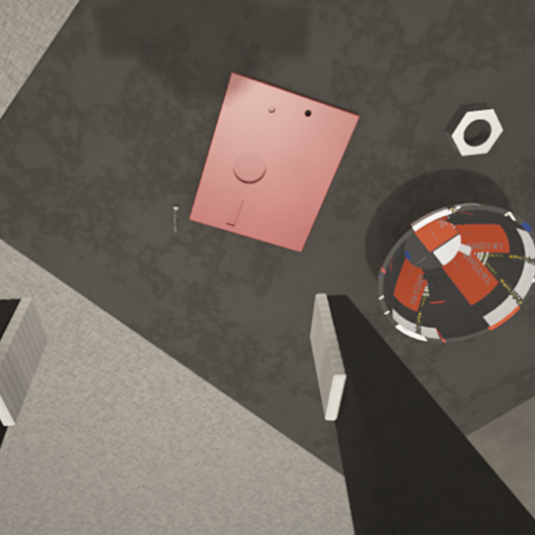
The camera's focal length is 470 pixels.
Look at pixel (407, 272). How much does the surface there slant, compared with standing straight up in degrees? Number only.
37

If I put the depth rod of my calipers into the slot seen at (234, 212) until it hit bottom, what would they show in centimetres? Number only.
0.3

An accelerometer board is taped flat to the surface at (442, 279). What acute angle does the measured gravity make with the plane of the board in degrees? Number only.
36

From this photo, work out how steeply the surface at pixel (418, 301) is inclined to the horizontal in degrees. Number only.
58

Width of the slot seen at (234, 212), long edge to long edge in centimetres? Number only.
0.8

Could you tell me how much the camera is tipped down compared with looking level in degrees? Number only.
61

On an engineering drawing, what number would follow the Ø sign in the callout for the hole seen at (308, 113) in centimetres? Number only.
0.5

